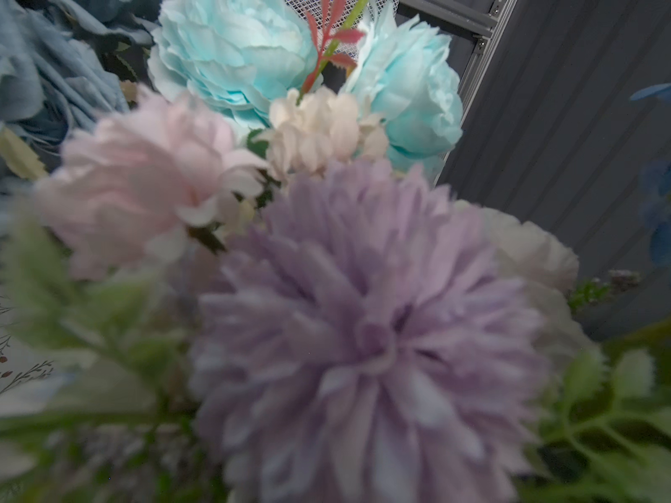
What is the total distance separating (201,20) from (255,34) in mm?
22

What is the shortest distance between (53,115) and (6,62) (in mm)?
24

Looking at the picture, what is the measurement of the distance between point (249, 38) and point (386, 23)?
0.051 metres

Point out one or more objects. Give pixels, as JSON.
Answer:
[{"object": "lilac pompon", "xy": [362, 348]}]

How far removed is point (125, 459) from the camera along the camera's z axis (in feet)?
0.183

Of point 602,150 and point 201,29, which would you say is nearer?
point 201,29

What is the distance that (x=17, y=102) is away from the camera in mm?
92

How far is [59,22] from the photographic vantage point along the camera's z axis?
0.123 m

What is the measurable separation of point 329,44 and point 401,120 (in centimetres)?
3.7

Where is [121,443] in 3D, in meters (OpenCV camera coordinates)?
(-0.044, 0.036, 0.056)

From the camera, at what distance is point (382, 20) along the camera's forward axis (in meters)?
0.106

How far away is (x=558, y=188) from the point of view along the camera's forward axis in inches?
24.22

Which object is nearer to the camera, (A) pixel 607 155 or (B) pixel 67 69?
(B) pixel 67 69

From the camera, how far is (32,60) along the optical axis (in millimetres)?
104

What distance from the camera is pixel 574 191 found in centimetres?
59.2

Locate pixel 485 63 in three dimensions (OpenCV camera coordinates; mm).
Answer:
(359, -420, 683)

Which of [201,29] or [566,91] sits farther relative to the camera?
[566,91]

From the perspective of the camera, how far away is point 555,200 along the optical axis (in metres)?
0.624
